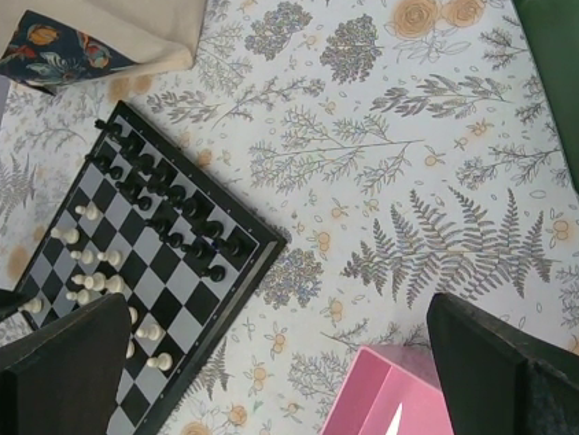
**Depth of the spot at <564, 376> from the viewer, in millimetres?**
85 mm

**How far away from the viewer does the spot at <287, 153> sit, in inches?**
19.5 in

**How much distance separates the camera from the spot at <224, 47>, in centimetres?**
56.0 cm

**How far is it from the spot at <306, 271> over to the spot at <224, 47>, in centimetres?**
25.5 cm

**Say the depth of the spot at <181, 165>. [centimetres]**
53.8 cm

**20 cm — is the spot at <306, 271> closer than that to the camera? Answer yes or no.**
No

